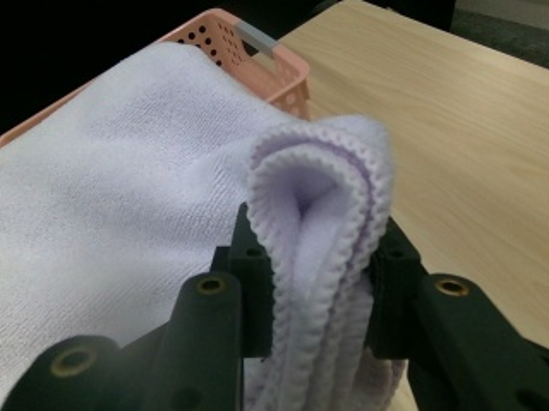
**Question:** camera to the surface at (108,309) longer than camera to the surface at (410,201)?
**Answer:** No.

**Question:** camera to the surface at (287,382) longer than camera to the surface at (541,161)?
**Answer:** No.

**Question:** Could you estimate how far the surface at (347,146) is from the camera? In inches, please. Leave out the unit.
**Answer:** 3.0

